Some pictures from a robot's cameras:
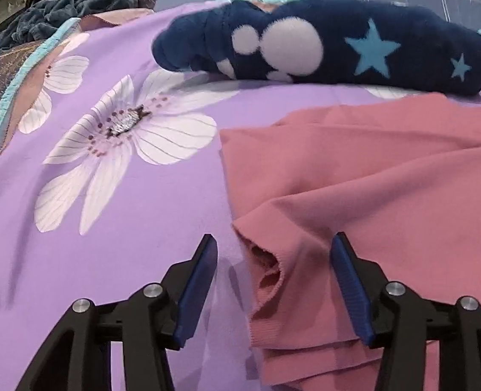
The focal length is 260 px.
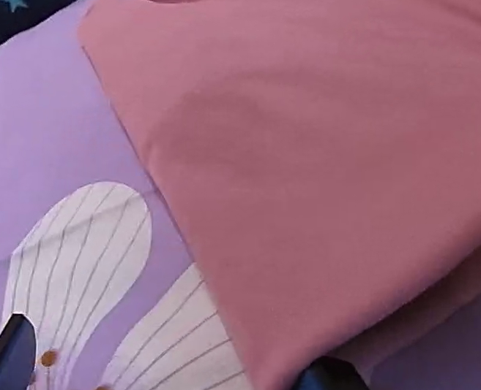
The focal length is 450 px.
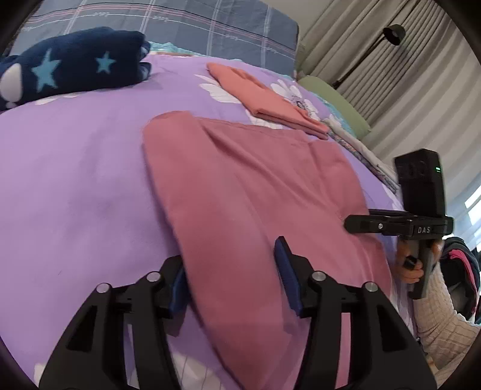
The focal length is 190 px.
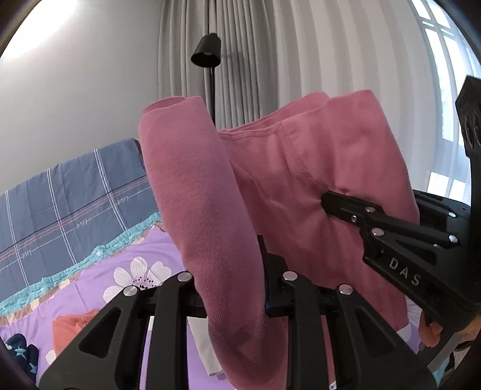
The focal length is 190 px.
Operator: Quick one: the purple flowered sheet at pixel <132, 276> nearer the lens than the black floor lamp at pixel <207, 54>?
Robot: Yes.
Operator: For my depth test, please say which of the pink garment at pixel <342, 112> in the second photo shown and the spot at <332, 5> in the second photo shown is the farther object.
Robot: spot at <332, 5> in the second photo shown
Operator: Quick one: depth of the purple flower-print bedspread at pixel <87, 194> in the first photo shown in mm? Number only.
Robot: 193
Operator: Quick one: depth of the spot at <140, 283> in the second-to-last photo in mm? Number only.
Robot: 68
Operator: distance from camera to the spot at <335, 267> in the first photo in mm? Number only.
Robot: 103
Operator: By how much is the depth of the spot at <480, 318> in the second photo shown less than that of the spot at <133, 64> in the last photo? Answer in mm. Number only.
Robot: 774
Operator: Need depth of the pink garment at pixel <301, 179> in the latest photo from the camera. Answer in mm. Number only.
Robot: 141
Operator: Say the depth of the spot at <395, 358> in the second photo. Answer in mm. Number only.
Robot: 116
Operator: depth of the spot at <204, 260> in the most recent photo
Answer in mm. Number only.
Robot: 72
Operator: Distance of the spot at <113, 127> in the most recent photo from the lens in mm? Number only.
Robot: 927
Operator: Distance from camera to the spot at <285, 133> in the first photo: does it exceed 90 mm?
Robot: Yes.
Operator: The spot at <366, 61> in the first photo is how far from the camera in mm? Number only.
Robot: 200
